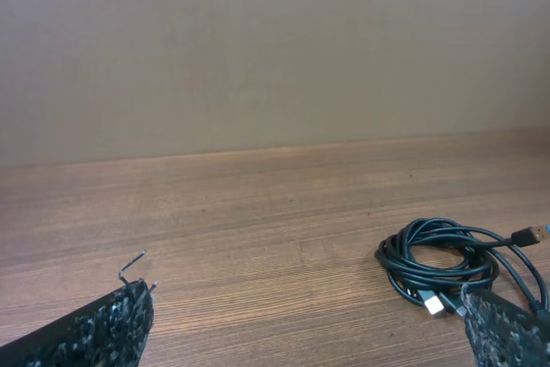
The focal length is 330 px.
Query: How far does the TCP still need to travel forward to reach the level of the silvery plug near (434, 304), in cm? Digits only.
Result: 14.9
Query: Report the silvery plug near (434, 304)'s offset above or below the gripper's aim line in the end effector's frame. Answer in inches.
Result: 6.2 down
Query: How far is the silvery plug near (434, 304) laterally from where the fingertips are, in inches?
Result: 4.3 to the right
